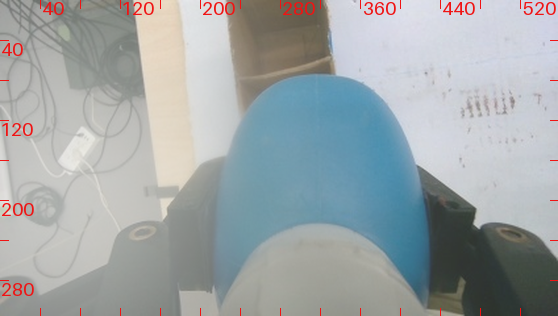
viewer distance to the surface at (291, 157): 0.08 m
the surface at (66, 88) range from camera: 1.25 m
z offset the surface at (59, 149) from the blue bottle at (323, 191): 1.22 m
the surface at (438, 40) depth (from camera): 0.41 m
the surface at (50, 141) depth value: 1.29 m
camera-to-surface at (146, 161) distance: 1.22 m
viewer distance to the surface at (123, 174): 1.25 m
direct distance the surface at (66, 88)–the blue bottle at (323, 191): 1.55 m
